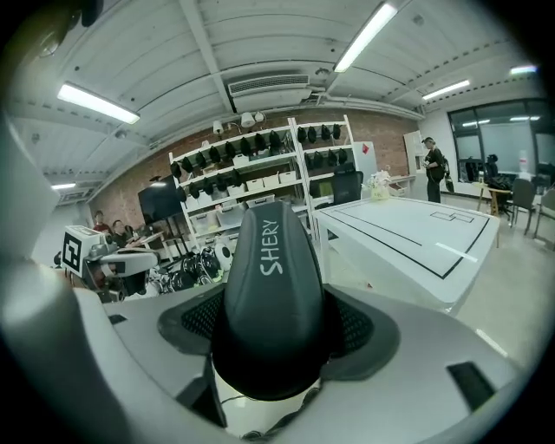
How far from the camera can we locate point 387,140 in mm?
2597

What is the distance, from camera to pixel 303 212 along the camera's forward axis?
7.113ft

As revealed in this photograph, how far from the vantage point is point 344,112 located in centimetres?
238.4

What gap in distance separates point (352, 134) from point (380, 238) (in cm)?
333.7

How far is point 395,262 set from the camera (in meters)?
0.233

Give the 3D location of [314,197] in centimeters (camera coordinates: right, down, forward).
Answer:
(69.1, -42.3, 234.7)

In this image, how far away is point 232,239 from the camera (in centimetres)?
199.0

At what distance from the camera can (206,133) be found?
2.225 metres

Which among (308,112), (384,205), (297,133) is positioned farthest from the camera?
(308,112)

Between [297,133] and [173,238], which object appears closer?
[297,133]

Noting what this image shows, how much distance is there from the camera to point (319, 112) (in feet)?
7.725

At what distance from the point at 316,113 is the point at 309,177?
1.660 meters

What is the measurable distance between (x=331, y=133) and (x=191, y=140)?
2789 millimetres

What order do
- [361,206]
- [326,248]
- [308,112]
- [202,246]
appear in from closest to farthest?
[361,206]
[326,248]
[202,246]
[308,112]

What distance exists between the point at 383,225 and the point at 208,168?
219.3cm

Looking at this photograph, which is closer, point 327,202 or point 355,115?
point 327,202

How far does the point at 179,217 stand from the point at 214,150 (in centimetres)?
166.6

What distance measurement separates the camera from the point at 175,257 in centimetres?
265.2

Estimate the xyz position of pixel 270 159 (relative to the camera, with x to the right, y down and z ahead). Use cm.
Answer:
(-8.9, -91.7, 185.9)

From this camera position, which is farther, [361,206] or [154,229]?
[154,229]

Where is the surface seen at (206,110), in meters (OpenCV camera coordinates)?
(-1.372, -2.149, 1.937)

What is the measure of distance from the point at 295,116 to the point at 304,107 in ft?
0.970

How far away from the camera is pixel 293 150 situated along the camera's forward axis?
227.0 cm
